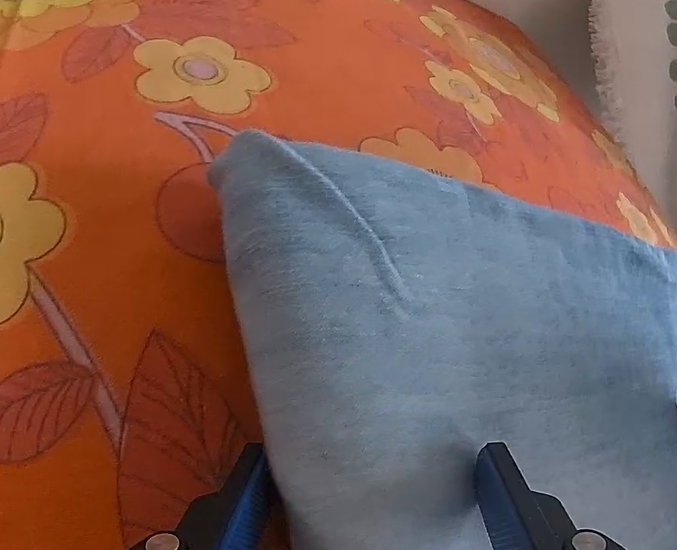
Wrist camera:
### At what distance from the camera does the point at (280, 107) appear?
approx. 22.1 cm

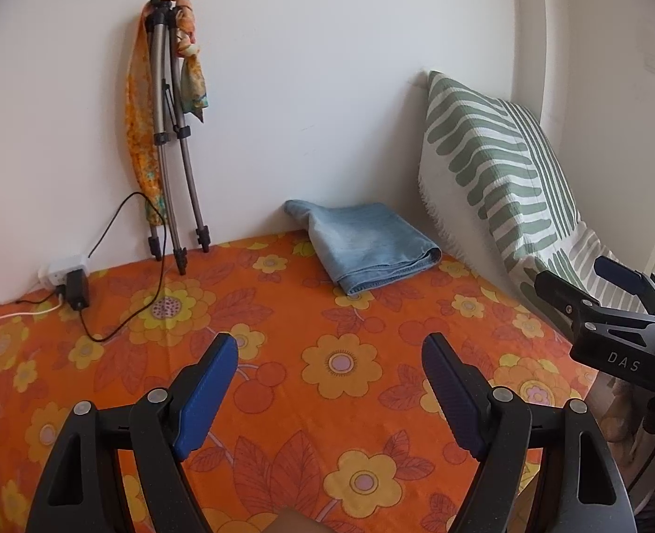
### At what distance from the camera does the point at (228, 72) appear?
approx. 42.1 cm

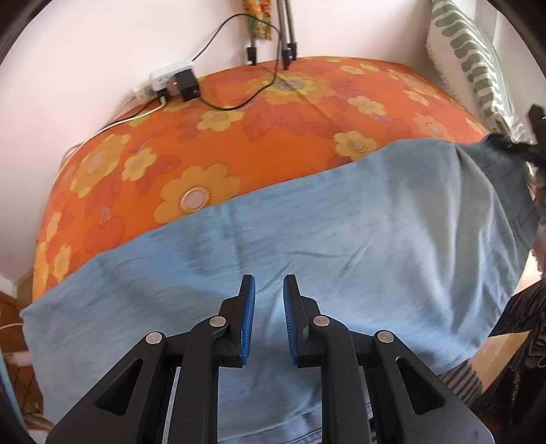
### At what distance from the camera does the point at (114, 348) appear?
approx. 14.7 cm

